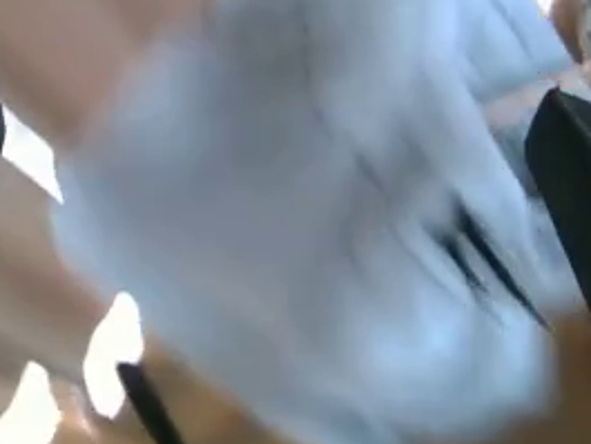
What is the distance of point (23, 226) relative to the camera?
3.322 feet

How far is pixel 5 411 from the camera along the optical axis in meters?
1.29

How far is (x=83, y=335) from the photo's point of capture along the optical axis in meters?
1.26

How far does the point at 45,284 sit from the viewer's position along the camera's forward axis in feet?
3.71

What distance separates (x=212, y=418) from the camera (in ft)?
4.00

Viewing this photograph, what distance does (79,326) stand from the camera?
1245mm

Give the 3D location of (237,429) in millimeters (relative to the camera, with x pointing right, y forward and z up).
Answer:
(-97, 1196, -329)

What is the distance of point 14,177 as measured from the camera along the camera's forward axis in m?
0.92

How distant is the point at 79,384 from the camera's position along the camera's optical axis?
131.0 centimetres

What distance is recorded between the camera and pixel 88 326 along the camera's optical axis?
126.2cm

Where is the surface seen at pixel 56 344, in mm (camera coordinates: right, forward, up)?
(-407, 1221, -208)
